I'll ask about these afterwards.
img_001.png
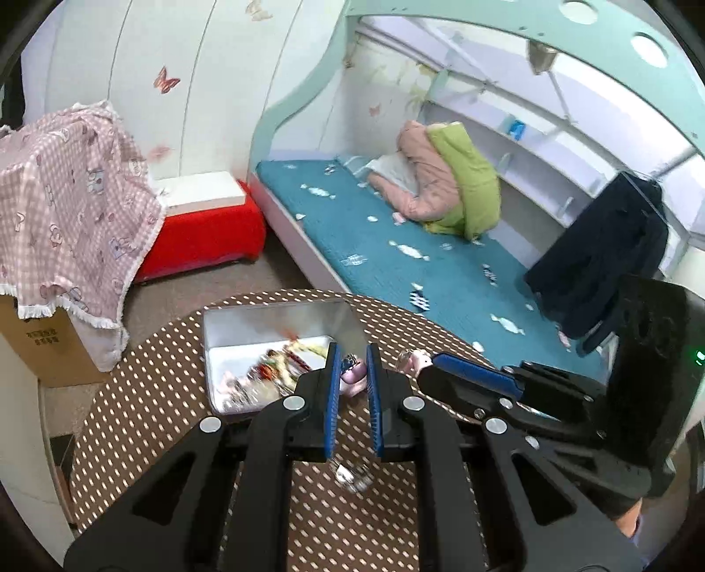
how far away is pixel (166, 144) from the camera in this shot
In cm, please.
91.1
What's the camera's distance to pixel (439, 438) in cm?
6.1
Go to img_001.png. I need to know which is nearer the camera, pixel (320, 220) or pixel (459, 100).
pixel (320, 220)
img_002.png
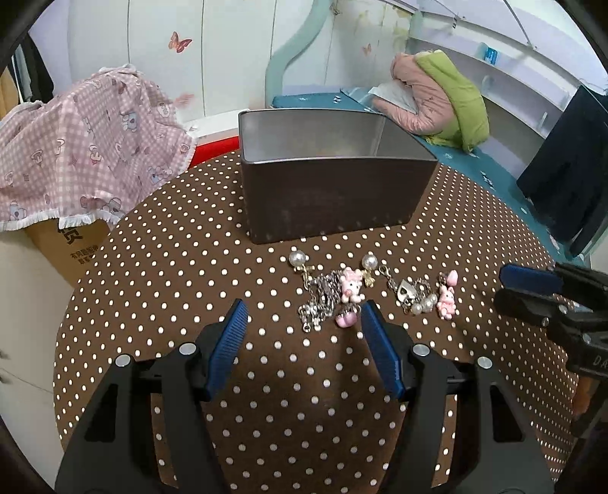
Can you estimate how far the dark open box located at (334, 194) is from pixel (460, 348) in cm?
14.1
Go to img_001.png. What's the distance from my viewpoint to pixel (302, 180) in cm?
125.8
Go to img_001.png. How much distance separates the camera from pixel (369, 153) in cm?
169.0
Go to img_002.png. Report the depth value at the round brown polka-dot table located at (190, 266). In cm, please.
15.2
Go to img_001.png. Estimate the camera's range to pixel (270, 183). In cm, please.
117.2
